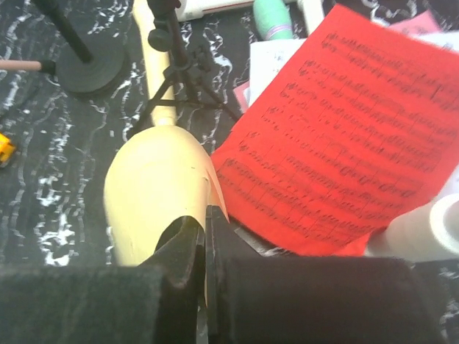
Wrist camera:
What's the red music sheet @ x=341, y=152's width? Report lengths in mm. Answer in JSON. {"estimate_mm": 206}
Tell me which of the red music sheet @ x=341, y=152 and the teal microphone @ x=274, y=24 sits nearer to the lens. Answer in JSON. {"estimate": "red music sheet"}
